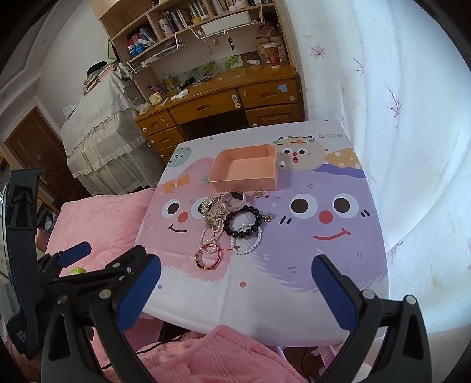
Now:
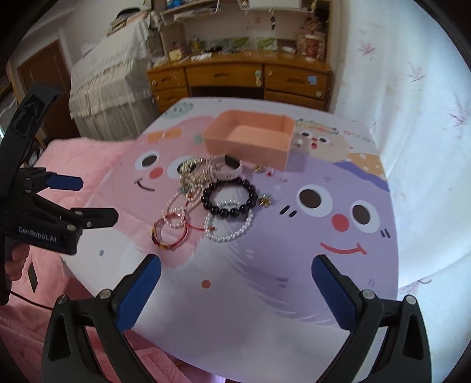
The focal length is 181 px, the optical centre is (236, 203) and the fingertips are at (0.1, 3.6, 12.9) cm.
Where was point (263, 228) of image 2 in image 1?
[271, 237]
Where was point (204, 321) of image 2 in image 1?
[247, 309]
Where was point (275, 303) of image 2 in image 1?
[291, 284]
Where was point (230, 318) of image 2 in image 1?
[264, 302]
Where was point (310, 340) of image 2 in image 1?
[321, 304]
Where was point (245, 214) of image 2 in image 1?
[256, 231]
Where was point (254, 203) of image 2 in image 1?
[260, 221]
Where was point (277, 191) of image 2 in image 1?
[274, 207]
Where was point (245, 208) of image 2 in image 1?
[255, 227]
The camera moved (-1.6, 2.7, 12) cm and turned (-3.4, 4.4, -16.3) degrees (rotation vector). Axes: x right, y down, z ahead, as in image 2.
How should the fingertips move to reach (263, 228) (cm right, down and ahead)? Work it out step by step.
In image 1: (271, 237)
Lens distortion: small
Corrected for the turn = (271, 237) rotated by (3.4, -4.4, 16.3) degrees = (247, 232)
Disparity in x = 247 - 263 = -16 px
Pixels from centre = 247 - 236 = 11 px
Depth = (focal length · move right - pixels from centre · move ahead) / disparity = (181 · (-1.6) - 11 · 12) / (-16) = (-289.6 - 132) / (-16) = -421.6 / (-16) = 26.4 cm
Right of the camera ≈ 4.0 cm
Down from the camera ≈ 3.8 cm
From the fingertips = (right, down, depth) - fingertips = (4.0, 3.8, 26.4) - (0.1, 3.6, 12.9) = (3.9, 0.2, 13.5) cm
Would the fingertips close on that exact spot? no
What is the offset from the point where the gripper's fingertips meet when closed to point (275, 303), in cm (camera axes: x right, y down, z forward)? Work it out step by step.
In image 1: (291, 284)
Lens distortion: too large to triangulate
Depth by eye ≈ 20.6 cm
Right of the camera ≈ 5.2 cm
Down from the camera ≈ 13.1 cm
From the fingertips = (right, down, depth) - fingertips = (5.2, 13.1, 20.6) - (0.1, 3.6, 12.9) = (5.1, 9.5, 7.7) cm
Would the fingertips close on that exact spot? no
